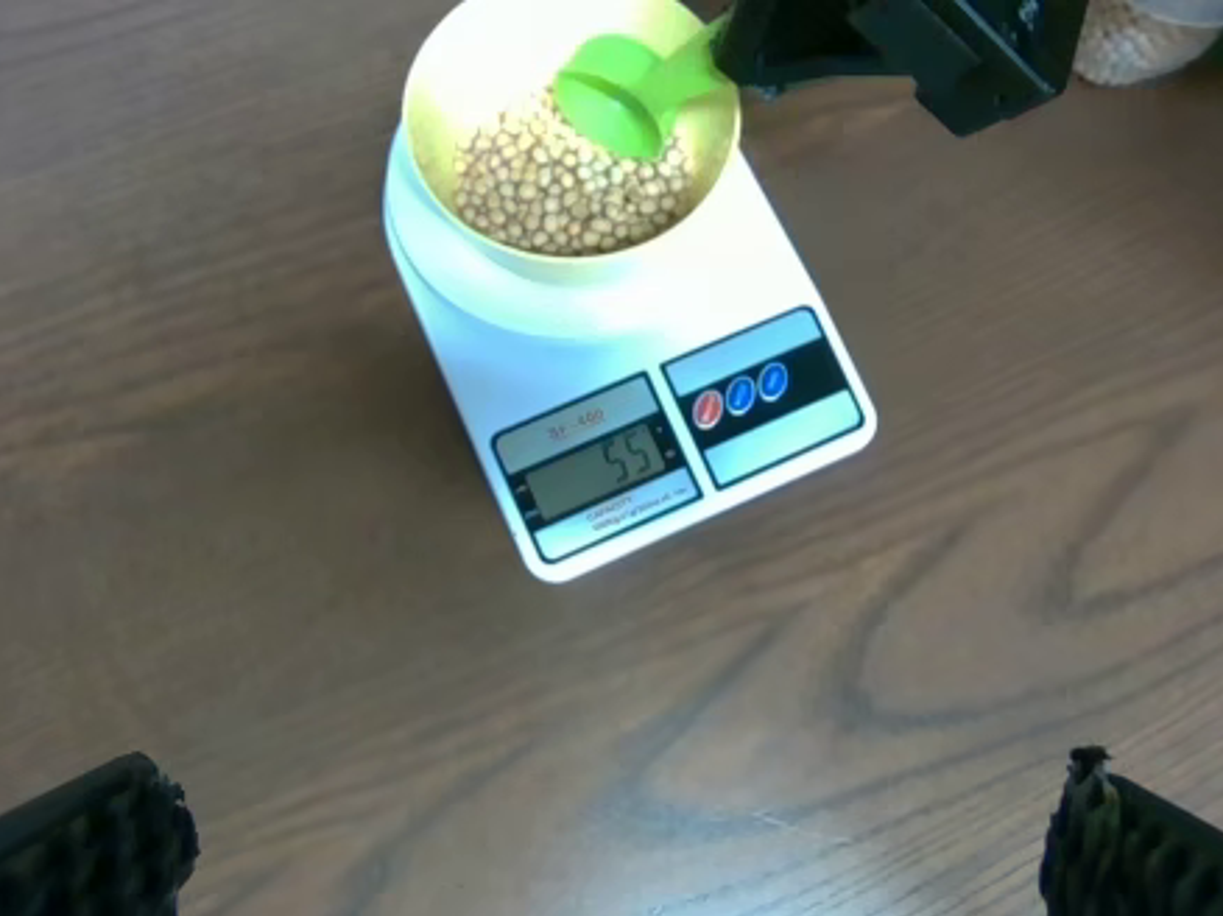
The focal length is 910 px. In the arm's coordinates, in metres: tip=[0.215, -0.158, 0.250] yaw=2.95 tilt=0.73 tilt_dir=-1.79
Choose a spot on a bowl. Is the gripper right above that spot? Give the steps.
Bowl: at (498, 46)
Going straight down, the gripper lands at: (605, 779)
Error right in the picture: about -0.045 m
Error up in the picture: about 0.264 m
Picture right, in the arm's axes = (cos(yaw), sin(yaw)) = (cos(2.95), sin(2.95)) = (-0.982, 0.190)
Picture up, in the arm's axes = (-sin(yaw), cos(yaw)) = (-0.190, -0.982)
Move = error right * picture right + error up * picture up = -0.045 * (-0.982, 0.190) + 0.264 * (-0.190, -0.982) = (-0.006, -0.268) m
New position = tip + move = (0.215, -0.158) + (-0.006, -0.268) = (0.209, -0.426) m
Distance to move = sqrt((-0.006)^2 + (-0.268)^2) = 0.268 m
Lined up (within 0.02 m)? 0.268 >= 0.02, so no
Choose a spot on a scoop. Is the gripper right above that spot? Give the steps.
Scoop: at (624, 87)
Going straight down, the gripper lands at: (605, 779)
Error right in the picture: about 0.002 m
Error up in the picture: about 0.227 m
Picture right, in the arm's axes = (cos(yaw), sin(yaw)) = (cos(2.95), sin(2.95)) = (-0.982, 0.190)
Picture up, in the arm's axes = (-sin(yaw), cos(yaw)) = (-0.190, -0.982)
Move = error right * picture right + error up * picture up = 0.002 * (-0.982, 0.190) + 0.227 * (-0.190, -0.982) = (-0.045, -0.223) m
New position = tip + move = (0.215, -0.158) + (-0.045, -0.223) = (0.170, -0.381) m
Distance to move = sqrt((-0.045)^2 + (-0.223)^2) = 0.227 m
Lined up (within 0.02 m)? 0.227 >= 0.02, so no
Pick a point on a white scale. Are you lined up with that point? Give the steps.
White scale: at (660, 392)
Going straight down, the gripper lands at: (605, 779)
Error right in the picture: about 0.018 m
Error up in the picture: about 0.146 m
Picture right, in the arm's axes = (cos(yaw), sin(yaw)) = (cos(2.95), sin(2.95)) = (-0.982, 0.190)
Picture up, in the arm's axes = (-sin(yaw), cos(yaw)) = (-0.190, -0.982)
Move = error right * picture right + error up * picture up = 0.018 * (-0.982, 0.190) + 0.146 * (-0.190, -0.982) = (-0.045, -0.140) m
New position = tip + move = (0.215, -0.158) + (-0.045, -0.140) = (0.170, -0.298) m
Distance to move = sqrt((-0.045)^2 + (-0.140)^2) = 0.147 m
Lined up (within 0.02 m)? 0.147 >= 0.02, so no
